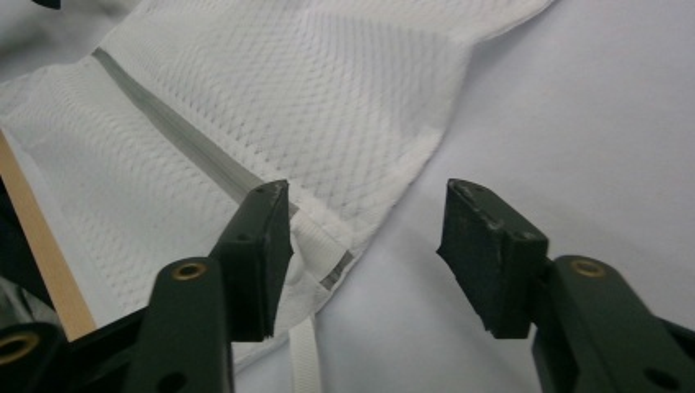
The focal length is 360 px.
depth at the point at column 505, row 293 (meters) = 0.074
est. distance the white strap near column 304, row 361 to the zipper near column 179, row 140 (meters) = 0.148
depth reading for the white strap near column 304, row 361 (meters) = 0.134
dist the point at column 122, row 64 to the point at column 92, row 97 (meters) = 0.034
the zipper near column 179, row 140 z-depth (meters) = 0.210
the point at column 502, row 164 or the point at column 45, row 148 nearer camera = point at column 502, row 164
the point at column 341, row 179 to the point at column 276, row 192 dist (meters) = 0.071
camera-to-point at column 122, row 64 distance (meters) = 0.273
